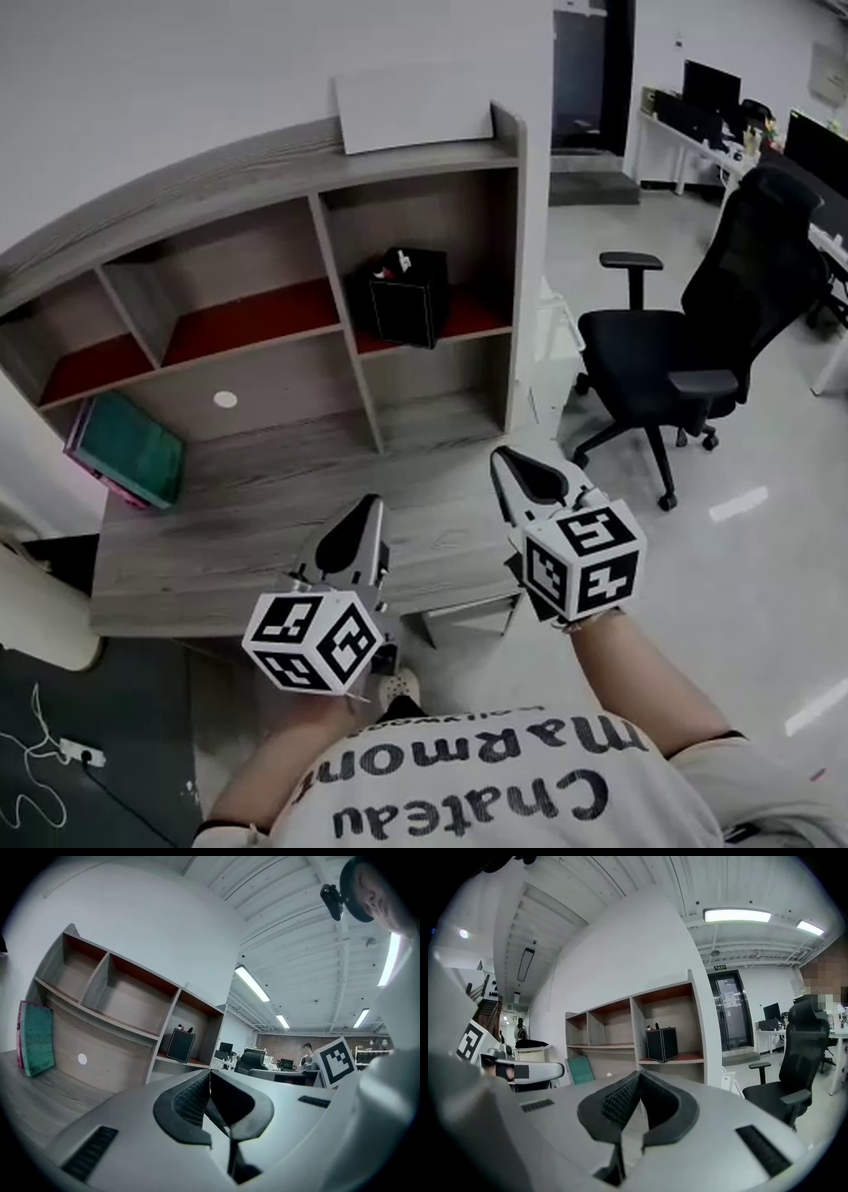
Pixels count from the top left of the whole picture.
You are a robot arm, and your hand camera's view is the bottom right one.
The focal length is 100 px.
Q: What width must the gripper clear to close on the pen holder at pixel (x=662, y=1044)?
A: Somewhere near 11.6 centimetres.
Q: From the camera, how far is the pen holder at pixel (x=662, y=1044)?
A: 32.5 centimetres from the camera.
